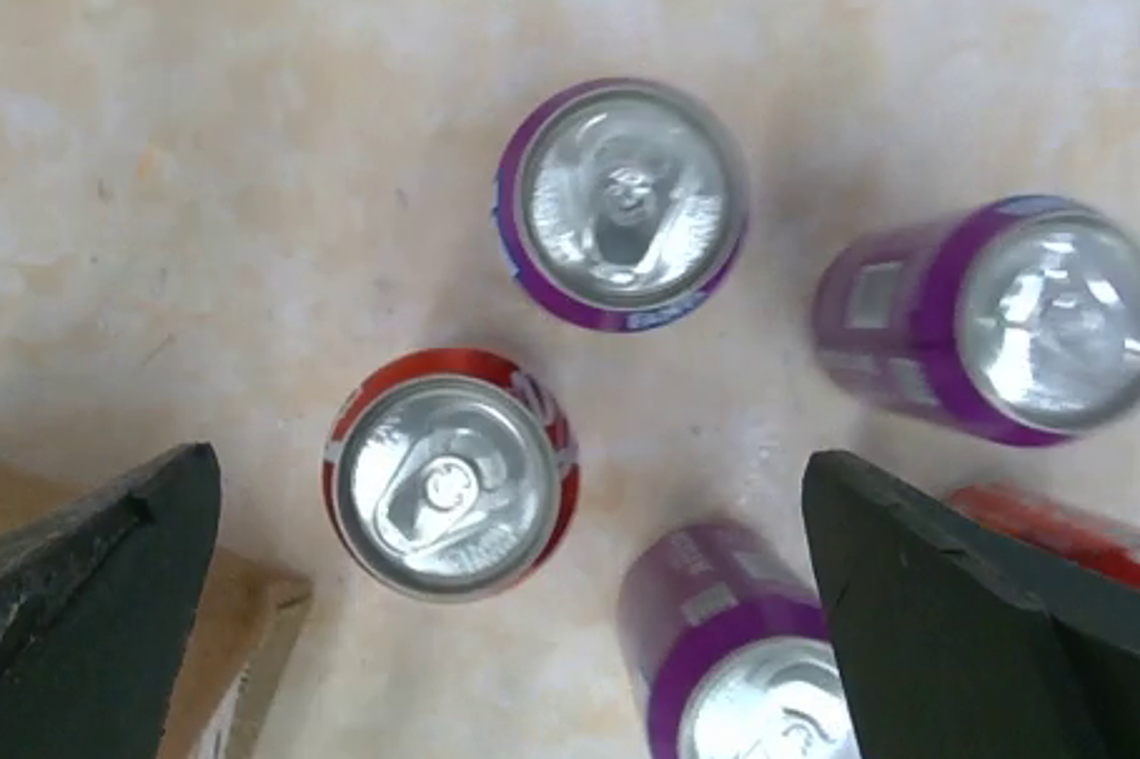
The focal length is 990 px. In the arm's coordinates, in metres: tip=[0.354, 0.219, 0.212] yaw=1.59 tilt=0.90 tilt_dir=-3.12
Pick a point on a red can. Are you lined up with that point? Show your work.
Red can: at (452, 484)
Where the gripper would land if lowered straight down: (516, 431)
Gap right in the picture ≈ -0.015 m
Gap up in the picture ≈ -0.013 m
Picture right, in the arm's axes = (cos(yaw), sin(yaw)) = (cos(1.59), sin(1.59)) = (-0.019, 1.000)
Picture up, in the arm's axes = (-sin(yaw), cos(yaw)) = (-1.000, -0.019)
Move = gap right × picture right + gap up × picture up = -0.015 × (-0.019, 1.000) + (-0.013) × (-1.000, -0.019) = (0.013, -0.015) m
New position = tip + move = (0.354, 0.219) + (0.013, -0.015) = (0.367, 0.204) m
Length of the move = √(0.013² + (-0.015)²) = 0.01985 m
Lined up (within 0.02 m)? 0.01985 < 0.02, so yes
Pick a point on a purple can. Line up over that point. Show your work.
Purple can: at (740, 692)
Where the gripper would land if lowered straight down: (516, 431)
Gap right in the picture ≈ 0.055 m
Gap up in the picture ≈ -0.062 m
Picture right, in the arm's axes = (cos(yaw), sin(yaw)) = (cos(1.59), sin(1.59)) = (-0.019, 1.000)
Picture up, in the arm's axes = (-sin(yaw), cos(yaw)) = (-1.000, -0.019)
Move = gap right × picture right + gap up × picture up = 0.055 × (-0.019, 1.000) + (-0.062) × (-1.000, -0.019) = (0.061, 0.056) m
New position = tip + move = (0.354, 0.219) + (0.061, 0.056) = (0.415, 0.275) m
Length of the move = √(0.061² + 0.056²) = 0.083 m
Already lined up (within 0.02 m)? 0.083 ≥ 0.02, so no
